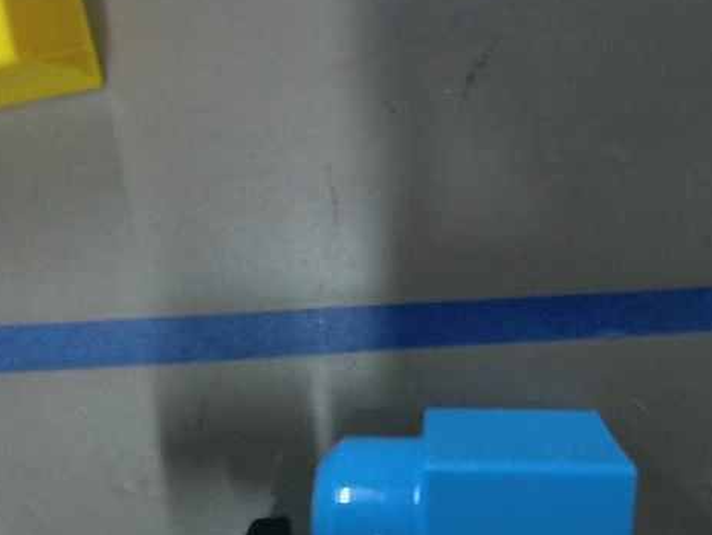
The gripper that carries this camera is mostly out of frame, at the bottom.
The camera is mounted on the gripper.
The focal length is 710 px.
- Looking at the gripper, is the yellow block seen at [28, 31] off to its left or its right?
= left
